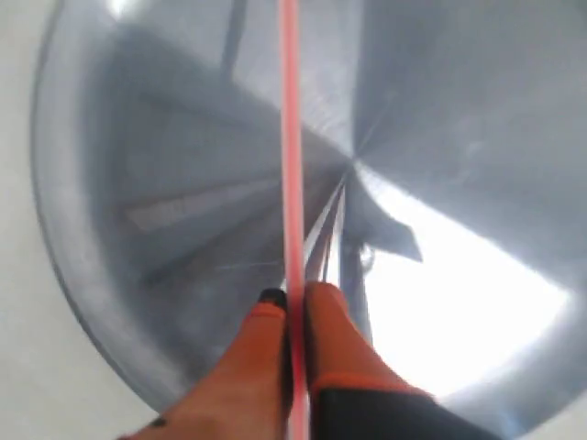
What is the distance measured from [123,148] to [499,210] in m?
0.161

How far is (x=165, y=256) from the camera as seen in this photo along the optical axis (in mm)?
199

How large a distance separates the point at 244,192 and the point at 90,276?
0.075m

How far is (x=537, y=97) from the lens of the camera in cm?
18.5

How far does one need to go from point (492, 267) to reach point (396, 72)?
0.091 metres

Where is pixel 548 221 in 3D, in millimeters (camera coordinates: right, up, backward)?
(106, -8, -189)

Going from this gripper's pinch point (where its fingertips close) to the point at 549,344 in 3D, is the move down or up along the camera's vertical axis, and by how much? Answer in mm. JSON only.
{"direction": "down", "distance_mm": 25}

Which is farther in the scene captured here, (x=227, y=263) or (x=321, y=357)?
(x=227, y=263)

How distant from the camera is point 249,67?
191mm

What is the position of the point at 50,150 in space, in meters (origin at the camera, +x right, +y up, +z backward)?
(-0.099, 0.021, -0.188)

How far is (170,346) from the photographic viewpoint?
199 mm

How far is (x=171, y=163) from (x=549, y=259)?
16.5cm

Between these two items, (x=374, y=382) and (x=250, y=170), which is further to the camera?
(x=250, y=170)

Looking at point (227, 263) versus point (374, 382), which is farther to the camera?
point (227, 263)

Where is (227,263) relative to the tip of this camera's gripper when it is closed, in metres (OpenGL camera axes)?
(-0.030, 0.007, -0.078)

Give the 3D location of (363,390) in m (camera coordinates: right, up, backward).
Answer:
(0.011, -0.029, -0.070)

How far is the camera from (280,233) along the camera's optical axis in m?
0.196

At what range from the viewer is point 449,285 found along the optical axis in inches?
7.60

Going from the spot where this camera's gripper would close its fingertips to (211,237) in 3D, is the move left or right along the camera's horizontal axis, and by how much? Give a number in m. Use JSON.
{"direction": "left", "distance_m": 0.037}

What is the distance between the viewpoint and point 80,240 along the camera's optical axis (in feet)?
0.637

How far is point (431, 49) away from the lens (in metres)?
0.186

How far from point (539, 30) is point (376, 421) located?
0.583ft

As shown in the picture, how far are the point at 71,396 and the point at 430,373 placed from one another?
0.535ft

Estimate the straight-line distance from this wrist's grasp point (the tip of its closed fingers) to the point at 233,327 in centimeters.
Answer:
8.7

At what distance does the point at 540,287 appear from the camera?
19.0cm
